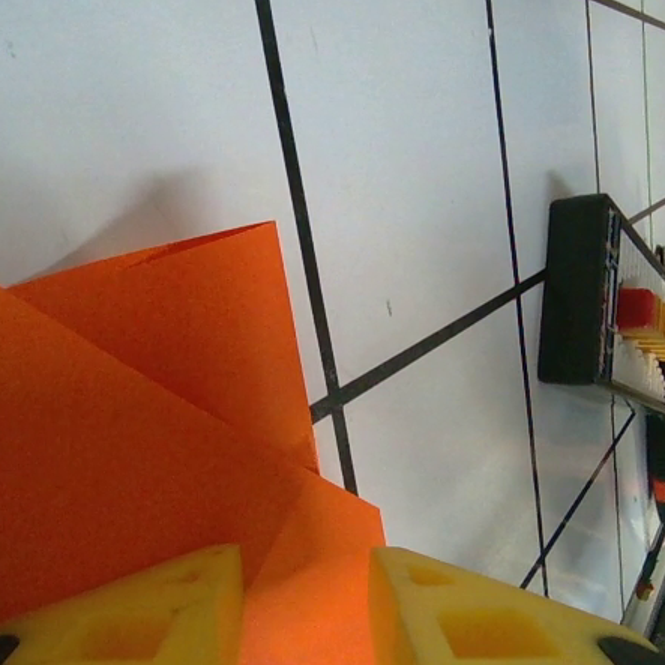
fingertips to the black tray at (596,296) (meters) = 0.16
